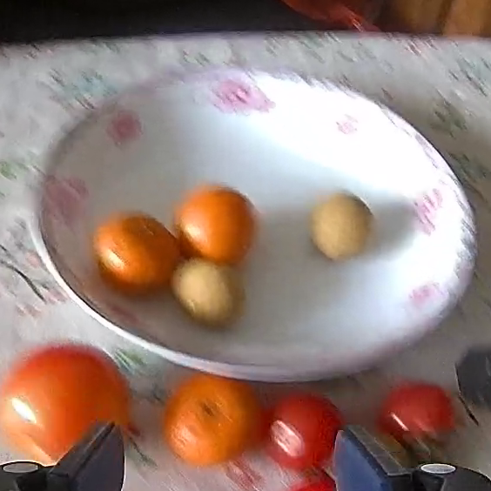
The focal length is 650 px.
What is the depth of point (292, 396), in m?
0.216
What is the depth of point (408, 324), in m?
0.229
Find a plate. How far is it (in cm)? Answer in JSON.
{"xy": [285, 138], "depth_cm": 31.8}
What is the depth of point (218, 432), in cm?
20.3
